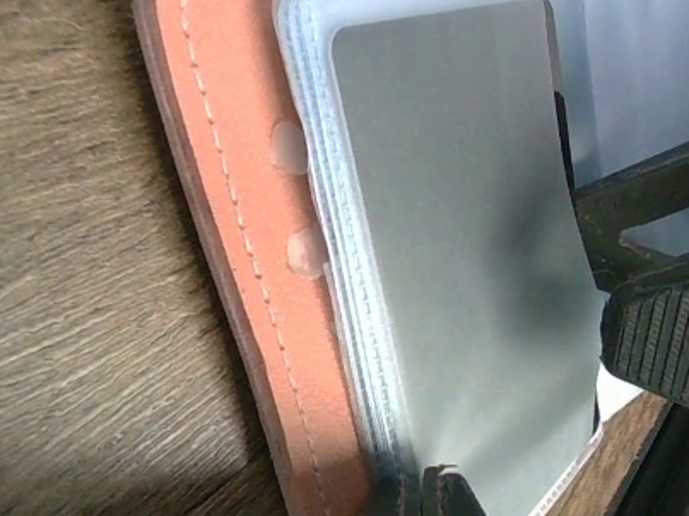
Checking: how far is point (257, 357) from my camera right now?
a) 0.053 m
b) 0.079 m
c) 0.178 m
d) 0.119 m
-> b
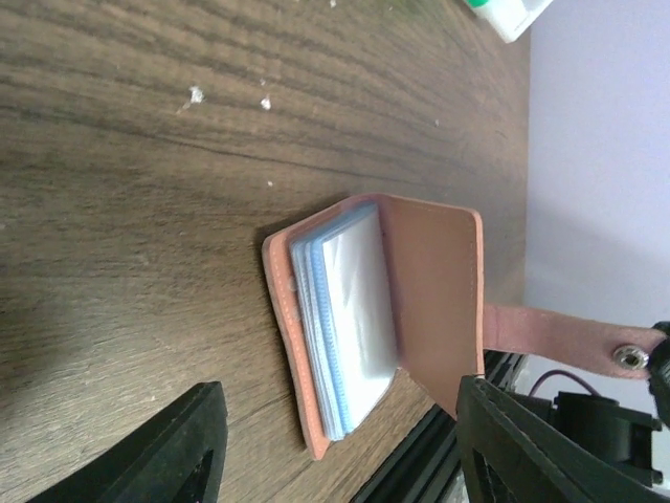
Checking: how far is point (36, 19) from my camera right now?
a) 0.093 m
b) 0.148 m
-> a
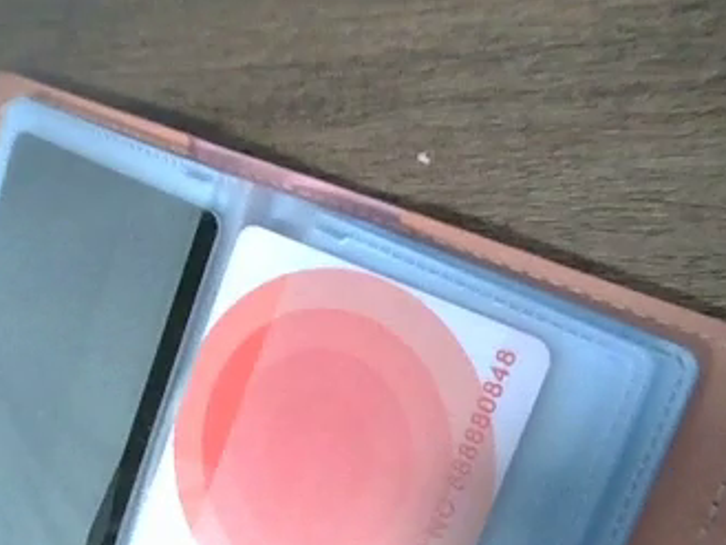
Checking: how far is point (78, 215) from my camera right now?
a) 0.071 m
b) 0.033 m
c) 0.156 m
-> c
